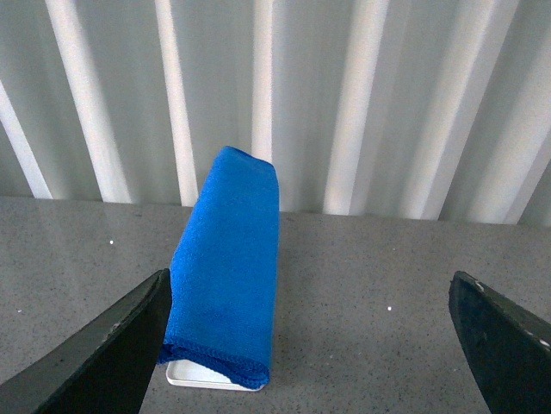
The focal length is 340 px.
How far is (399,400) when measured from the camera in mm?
365

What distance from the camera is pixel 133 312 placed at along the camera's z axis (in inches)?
3.09

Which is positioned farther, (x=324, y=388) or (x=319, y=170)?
(x=319, y=170)

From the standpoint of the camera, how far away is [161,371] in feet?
1.25

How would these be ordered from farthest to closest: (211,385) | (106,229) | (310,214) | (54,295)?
(310,214) > (106,229) > (54,295) > (211,385)

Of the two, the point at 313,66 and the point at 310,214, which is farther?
the point at 310,214

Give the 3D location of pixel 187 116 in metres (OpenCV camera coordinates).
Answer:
(-0.145, -0.157, 0.566)

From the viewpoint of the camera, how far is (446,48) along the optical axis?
0.53 m

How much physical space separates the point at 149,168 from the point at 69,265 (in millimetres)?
237

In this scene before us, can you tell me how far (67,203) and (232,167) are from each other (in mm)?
425

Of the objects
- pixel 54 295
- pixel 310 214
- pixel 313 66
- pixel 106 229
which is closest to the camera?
pixel 54 295

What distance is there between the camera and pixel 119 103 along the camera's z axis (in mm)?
585

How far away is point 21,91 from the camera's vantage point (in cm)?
56.9

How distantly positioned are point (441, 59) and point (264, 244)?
0.42m

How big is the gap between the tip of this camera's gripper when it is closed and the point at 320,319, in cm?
37.6

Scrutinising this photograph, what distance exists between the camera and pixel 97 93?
1.826 feet

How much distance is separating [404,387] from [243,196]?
0.28 metres

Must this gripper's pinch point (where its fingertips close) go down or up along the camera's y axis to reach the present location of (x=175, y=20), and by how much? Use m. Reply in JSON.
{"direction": "up", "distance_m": 0.291}

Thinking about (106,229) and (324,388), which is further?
(106,229)

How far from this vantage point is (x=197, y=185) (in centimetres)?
64.6

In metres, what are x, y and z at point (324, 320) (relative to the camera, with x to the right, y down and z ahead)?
(0.065, 0.143, 0.455)

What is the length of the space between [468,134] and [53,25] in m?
0.69

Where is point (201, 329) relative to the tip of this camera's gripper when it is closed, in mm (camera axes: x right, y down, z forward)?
(-68, 71, 170)

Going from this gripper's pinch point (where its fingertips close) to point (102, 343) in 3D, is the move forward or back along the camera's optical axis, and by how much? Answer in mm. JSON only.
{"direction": "back", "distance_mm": 33}

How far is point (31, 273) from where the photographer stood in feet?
1.66

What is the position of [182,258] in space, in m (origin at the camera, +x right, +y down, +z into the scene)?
(-0.086, 0.043, 0.319)
